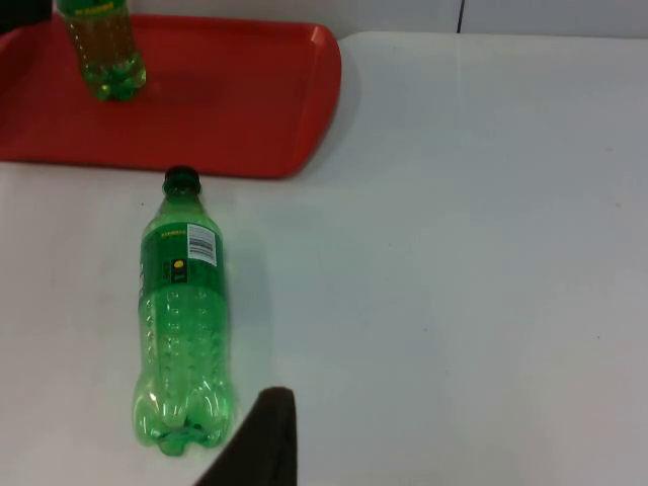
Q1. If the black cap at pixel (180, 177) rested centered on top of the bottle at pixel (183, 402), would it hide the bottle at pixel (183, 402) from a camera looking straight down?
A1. no

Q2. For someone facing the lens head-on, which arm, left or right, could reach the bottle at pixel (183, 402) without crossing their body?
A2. right

